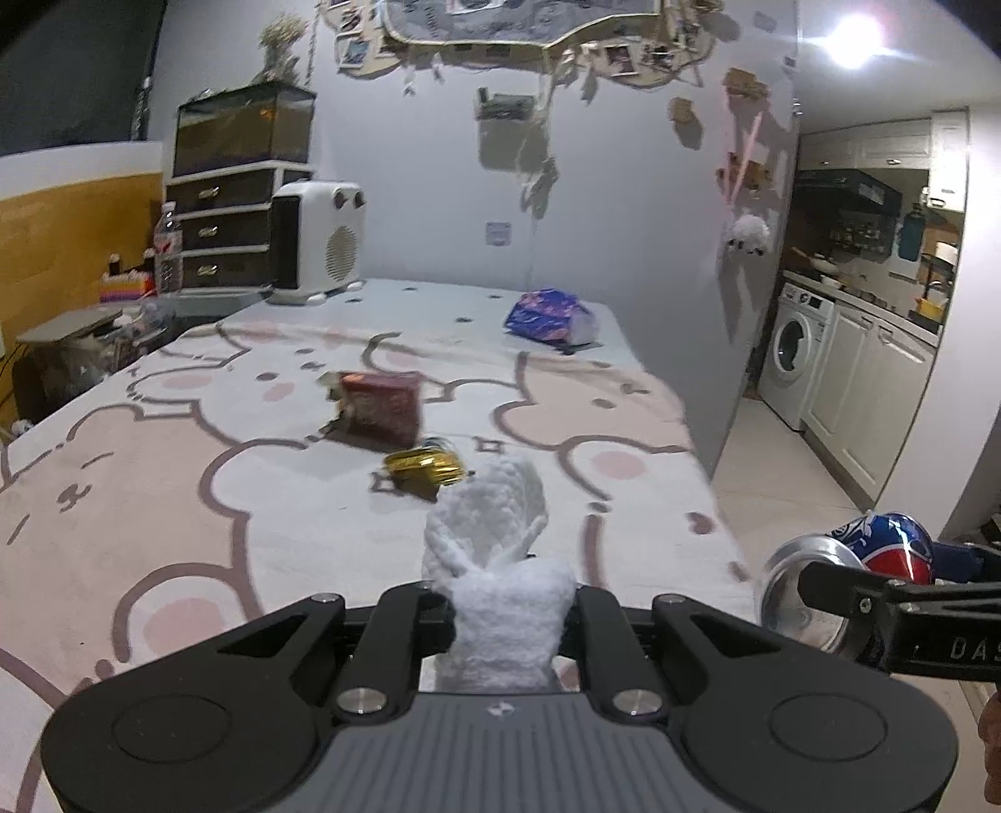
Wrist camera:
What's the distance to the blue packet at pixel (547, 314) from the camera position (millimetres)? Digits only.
663
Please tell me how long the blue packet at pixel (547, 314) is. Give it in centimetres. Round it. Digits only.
13
